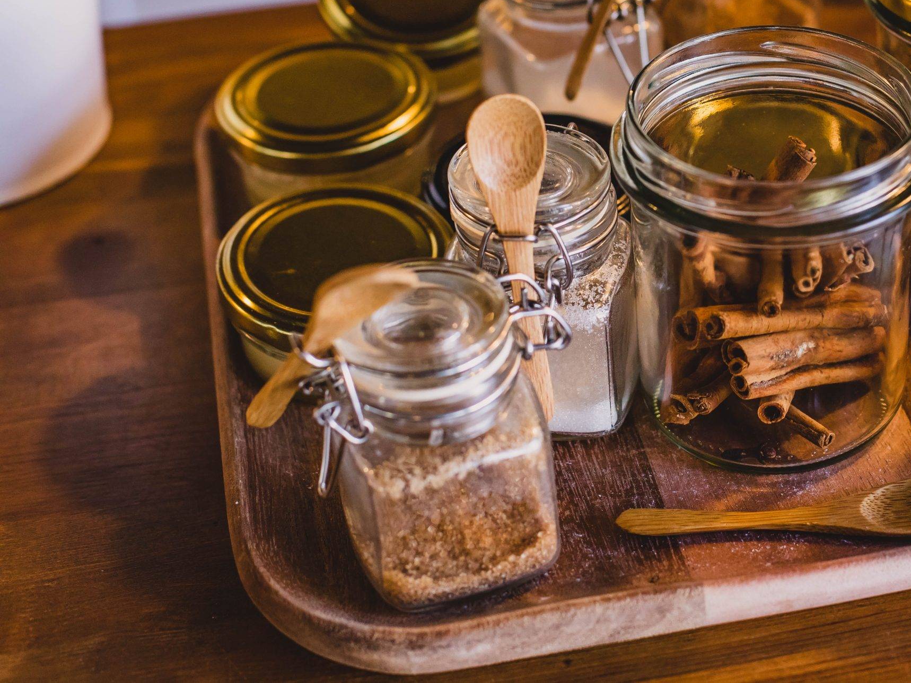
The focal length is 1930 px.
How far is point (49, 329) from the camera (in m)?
0.616
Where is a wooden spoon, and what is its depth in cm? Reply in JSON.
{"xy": [827, 516], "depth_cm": 52.3}
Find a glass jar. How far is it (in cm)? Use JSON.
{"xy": [776, 238], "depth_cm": 50.0}
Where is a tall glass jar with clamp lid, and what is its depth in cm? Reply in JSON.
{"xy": [441, 439], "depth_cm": 48.3}
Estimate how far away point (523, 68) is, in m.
0.648
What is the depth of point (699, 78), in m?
0.552
